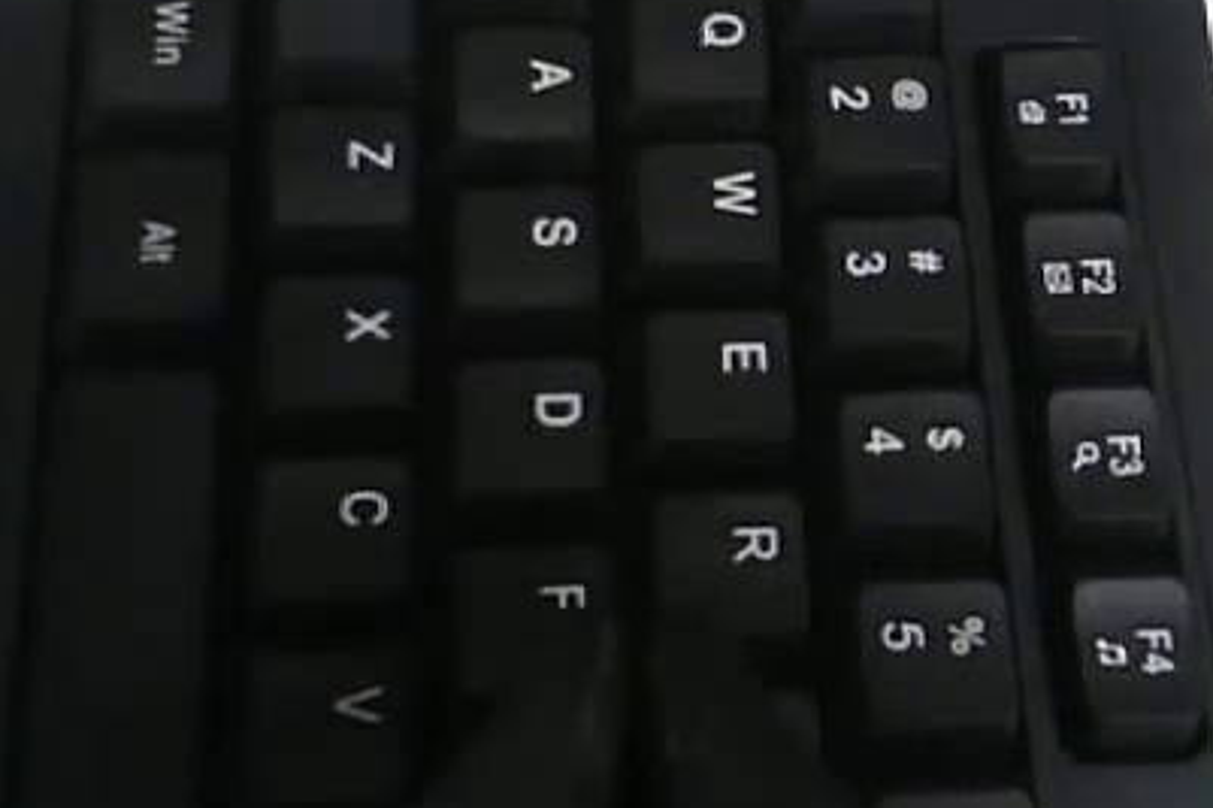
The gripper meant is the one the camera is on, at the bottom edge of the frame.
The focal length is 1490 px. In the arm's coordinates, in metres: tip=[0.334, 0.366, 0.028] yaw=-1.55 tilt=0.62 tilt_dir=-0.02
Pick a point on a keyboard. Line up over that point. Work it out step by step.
Keyboard: pixel (890, 739)
Where the gripper would land: (622, 794)
Error right in the picture ~ 0.025 m
Error up in the picture ~ 0.005 m
Picture right, in the arm's axes = (cos(yaw), sin(yaw)) = (cos(-1.55), sin(-1.55)) = (0.021, -1.000)
Picture up, in the arm's axes = (-sin(yaw), cos(yaw)) = (1.000, 0.021)
Move = error right * picture right + error up * picture up = 0.025 * (0.021, -1.000) + 0.005 * (1.000, 0.021) = (0.006, -0.025) m
New position = tip + move = (0.334, 0.366) + (0.006, -0.025) = (0.340, 0.341) m
Distance to move = sqrt(0.006**2 + (-0.025)**2) = 0.026 m
Lined up to begin with (within 0.02 m)? 0.026 >= 0.02, so no
